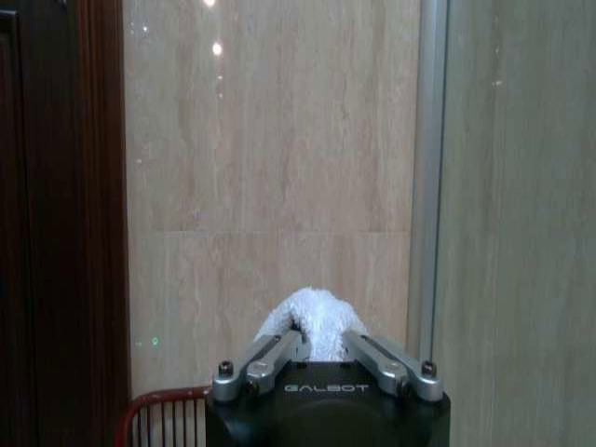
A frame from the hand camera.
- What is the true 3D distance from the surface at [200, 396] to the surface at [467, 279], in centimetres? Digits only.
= 54.4
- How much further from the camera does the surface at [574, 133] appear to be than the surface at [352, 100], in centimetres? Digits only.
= 11.1
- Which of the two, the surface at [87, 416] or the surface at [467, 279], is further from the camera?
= surface at [467, 279]
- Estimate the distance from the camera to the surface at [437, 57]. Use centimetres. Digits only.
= 54.8
